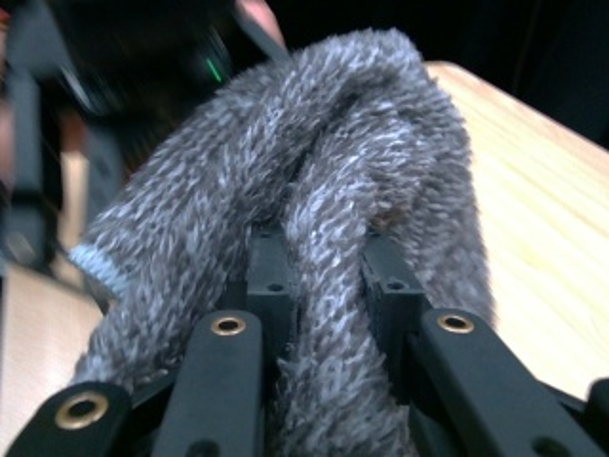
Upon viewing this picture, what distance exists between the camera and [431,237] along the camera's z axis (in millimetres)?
110

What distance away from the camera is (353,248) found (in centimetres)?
8.8

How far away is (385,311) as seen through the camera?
0.077 m

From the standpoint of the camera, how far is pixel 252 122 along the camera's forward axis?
9.3cm

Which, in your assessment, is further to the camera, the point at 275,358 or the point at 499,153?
the point at 499,153

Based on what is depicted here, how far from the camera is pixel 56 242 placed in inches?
4.47

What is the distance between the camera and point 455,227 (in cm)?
11.5

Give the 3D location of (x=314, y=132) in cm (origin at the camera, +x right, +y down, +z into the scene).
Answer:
(0.2, -2.2, 9.6)

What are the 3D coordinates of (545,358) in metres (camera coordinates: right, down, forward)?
(0.147, 0.080, 0.261)

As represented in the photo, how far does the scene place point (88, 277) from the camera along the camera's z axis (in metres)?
0.089

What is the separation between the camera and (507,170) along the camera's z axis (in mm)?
429

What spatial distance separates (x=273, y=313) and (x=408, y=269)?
28mm

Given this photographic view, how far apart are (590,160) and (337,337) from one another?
50.3 cm

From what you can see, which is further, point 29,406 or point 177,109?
point 29,406

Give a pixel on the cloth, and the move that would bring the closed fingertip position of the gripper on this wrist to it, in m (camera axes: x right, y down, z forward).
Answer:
(335, 172), offset (0.005, -0.019, -0.018)

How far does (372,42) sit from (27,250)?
0.103m

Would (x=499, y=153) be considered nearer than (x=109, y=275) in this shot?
No

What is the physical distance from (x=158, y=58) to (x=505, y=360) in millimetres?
113
